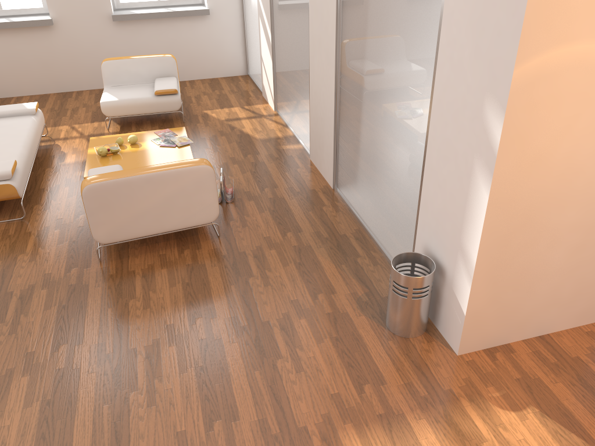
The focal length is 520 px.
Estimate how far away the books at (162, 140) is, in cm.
539.4
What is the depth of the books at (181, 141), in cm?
533.1
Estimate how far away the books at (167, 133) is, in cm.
553.8
